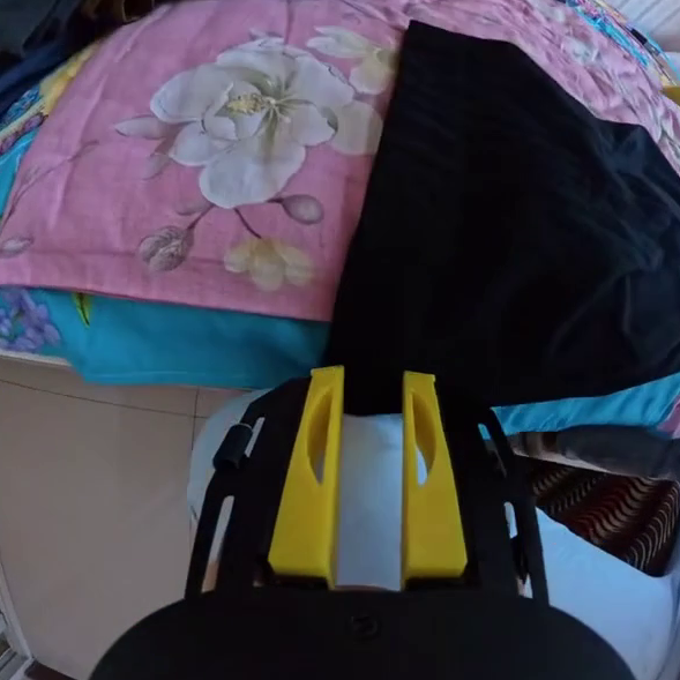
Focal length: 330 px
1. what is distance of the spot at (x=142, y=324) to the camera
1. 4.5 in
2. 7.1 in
2
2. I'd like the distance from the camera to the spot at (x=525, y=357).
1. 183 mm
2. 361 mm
1
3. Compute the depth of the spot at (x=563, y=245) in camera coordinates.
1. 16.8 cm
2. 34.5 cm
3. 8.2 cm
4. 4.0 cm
1
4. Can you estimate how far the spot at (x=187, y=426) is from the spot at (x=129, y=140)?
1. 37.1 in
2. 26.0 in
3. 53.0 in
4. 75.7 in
2
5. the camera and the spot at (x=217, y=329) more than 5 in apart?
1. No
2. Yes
2
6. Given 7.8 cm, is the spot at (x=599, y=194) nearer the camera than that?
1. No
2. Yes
1
